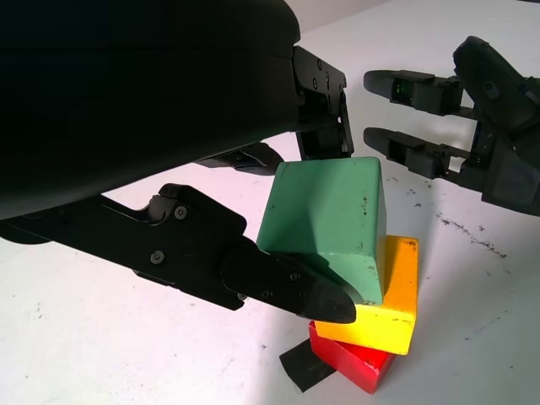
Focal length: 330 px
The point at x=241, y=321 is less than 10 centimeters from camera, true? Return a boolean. False
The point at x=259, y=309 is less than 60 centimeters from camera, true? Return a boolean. True
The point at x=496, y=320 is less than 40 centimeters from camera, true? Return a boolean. True
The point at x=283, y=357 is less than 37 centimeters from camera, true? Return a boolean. True
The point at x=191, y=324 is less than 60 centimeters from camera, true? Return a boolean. True
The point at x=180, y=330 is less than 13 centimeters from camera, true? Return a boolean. False
